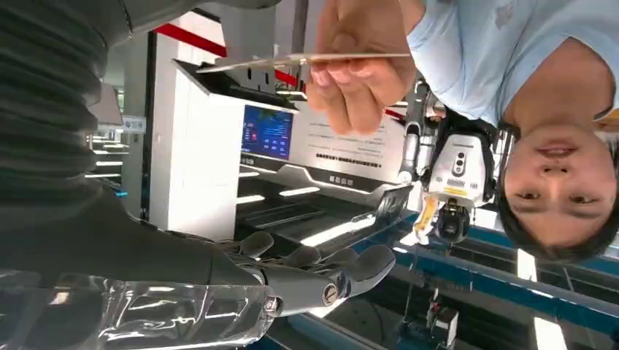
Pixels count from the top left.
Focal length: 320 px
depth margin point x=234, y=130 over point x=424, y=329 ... 1.02 meters
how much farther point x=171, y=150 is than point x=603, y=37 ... 1.87 meters
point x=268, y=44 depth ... 1.20 meters
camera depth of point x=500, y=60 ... 0.56 meters
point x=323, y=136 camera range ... 4.44 meters
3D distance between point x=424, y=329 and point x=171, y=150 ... 2.05 meters
